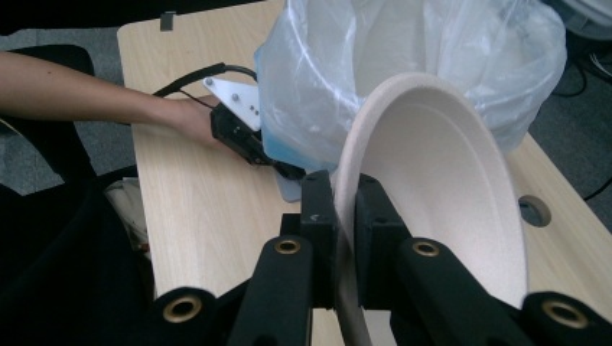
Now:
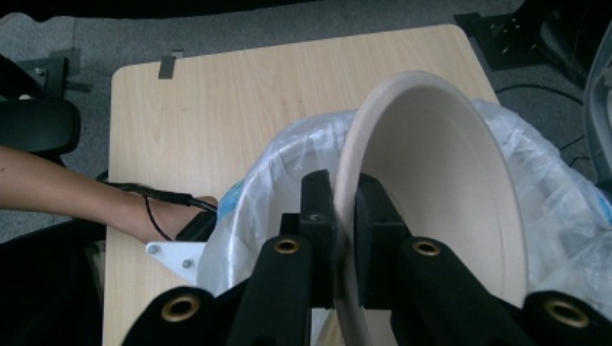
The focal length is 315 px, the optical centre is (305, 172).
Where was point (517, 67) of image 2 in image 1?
hidden
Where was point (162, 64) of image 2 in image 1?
[161, 20]
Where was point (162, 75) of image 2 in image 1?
[163, 28]
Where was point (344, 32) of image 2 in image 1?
hidden
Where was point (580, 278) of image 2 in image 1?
[515, 26]
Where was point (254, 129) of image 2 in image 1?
[252, 61]
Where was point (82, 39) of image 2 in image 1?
hidden
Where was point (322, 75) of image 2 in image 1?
hidden
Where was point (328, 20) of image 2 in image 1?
hidden
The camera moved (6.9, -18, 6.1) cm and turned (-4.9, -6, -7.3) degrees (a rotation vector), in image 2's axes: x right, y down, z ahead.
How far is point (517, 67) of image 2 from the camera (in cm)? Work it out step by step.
In image 1: hidden, so can't triangulate
Estimated depth ≈ 138.2 cm
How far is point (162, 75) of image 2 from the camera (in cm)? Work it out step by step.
In image 1: (163, 28)
Lens distortion: small
Without the rotation = (163, 28) rotated by (4.9, 6, 7.3) degrees = (216, -15)
Shift in y = -15 - 75 = -90 px
Pixels from centre = -15 - 172 = -187 px
Depth = (focal length · move down - pixels from centre · move ahead) / shift = (315 · (-18) - (-187) · 6.1) / (-90) = (-5670 - (-1140.7)) / (-90) = -4529.3 / (-90) = 50.3 cm
